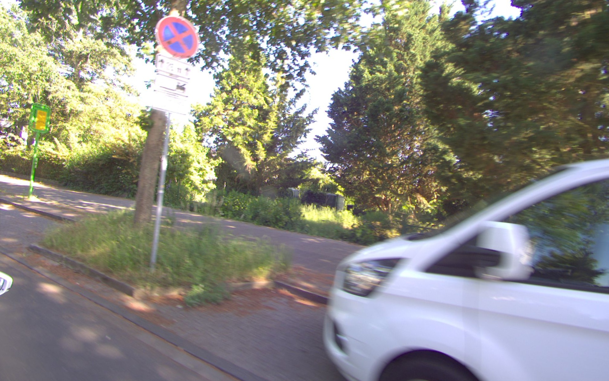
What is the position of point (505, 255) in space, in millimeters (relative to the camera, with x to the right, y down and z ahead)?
(1054, 285, 1656)

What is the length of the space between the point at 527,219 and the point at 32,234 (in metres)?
8.72

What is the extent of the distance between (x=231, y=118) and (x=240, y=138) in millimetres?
1910

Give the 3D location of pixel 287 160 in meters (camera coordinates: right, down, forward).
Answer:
(-1.19, -2.43, 20.69)

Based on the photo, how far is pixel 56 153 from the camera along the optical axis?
18.5 m

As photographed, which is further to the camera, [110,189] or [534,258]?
[110,189]

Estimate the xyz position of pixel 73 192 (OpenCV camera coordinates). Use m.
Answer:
(-11.86, -0.33, 15.97)

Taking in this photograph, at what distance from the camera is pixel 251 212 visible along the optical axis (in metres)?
12.7

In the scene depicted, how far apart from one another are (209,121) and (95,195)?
26.5 feet

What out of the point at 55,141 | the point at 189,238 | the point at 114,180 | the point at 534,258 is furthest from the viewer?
the point at 55,141

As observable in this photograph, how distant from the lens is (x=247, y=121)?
1994cm

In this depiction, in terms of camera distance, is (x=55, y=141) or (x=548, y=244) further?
(x=55, y=141)

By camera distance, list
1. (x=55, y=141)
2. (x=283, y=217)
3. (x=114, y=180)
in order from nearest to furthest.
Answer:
1. (x=283, y=217)
2. (x=114, y=180)
3. (x=55, y=141)

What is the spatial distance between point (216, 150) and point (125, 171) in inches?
288

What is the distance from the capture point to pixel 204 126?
19.6 m

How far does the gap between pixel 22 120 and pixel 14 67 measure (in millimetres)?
13589

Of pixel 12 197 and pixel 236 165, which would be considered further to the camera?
pixel 236 165

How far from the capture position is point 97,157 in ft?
53.2

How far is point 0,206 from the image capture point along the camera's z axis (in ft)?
32.9

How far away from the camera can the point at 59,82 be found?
20.7 m

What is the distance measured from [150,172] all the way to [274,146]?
16.5 metres

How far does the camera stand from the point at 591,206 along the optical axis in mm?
1637

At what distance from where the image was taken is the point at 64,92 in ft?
65.0
